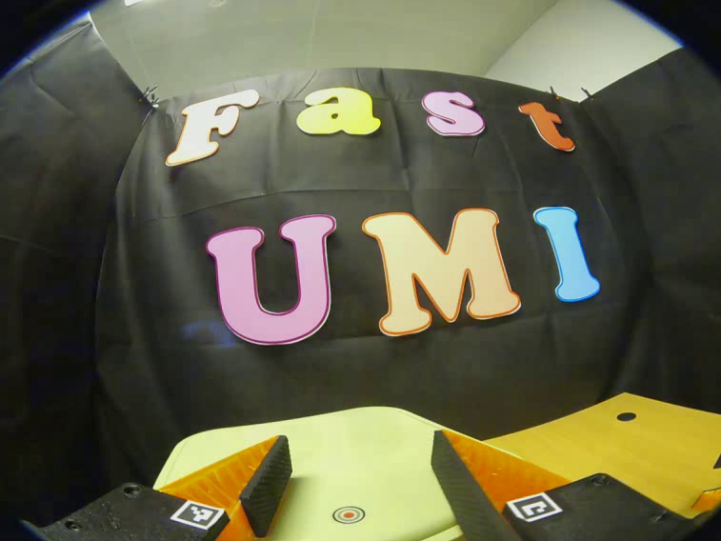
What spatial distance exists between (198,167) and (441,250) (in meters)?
0.64

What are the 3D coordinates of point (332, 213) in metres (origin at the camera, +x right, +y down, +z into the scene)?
(-0.059, -0.142, 0.655)

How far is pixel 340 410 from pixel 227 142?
79.1 centimetres

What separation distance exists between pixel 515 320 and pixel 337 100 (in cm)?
80.3

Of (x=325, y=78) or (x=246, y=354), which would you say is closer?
(x=246, y=354)

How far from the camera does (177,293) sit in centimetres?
60.5

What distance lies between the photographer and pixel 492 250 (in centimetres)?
65.9

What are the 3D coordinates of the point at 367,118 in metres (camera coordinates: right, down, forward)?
(0.019, -0.464, 0.724)

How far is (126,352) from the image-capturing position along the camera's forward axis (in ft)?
1.85

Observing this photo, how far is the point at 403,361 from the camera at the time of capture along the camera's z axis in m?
0.60

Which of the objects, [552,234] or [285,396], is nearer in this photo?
[285,396]

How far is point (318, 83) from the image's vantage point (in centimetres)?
75.9

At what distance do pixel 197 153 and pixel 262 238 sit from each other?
35.5cm

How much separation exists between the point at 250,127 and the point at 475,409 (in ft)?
3.20

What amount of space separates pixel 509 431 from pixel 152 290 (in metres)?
0.95

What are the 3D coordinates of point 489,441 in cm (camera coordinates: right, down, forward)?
(31.0, 44.7, 56.6)

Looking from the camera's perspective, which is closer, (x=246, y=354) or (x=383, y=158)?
(x=246, y=354)

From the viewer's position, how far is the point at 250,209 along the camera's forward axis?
646mm

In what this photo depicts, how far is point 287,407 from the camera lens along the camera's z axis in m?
0.57

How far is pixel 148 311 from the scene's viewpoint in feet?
1.95

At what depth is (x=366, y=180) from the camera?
2.226 feet
